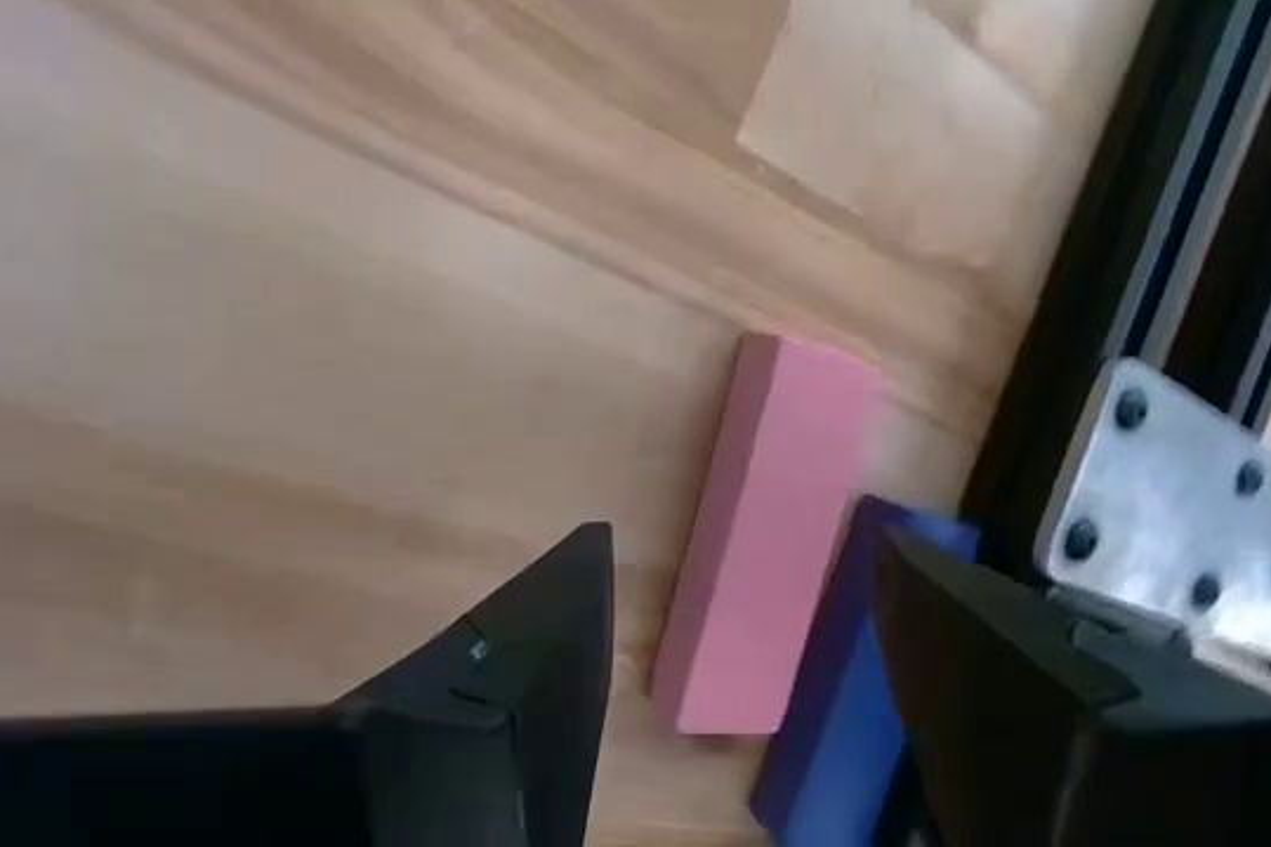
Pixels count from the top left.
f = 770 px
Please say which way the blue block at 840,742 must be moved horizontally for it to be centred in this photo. Left.
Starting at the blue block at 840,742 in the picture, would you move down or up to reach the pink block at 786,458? Up.
